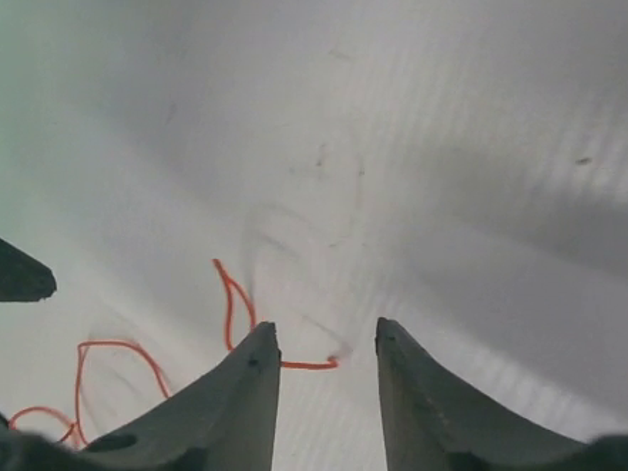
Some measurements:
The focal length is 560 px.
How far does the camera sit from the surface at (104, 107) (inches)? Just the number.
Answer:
10.3
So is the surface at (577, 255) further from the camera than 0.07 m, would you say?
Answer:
yes
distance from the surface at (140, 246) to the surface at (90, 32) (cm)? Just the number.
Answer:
10.0
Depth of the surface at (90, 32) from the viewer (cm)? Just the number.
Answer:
26.0
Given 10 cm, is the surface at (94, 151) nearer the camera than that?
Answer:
no
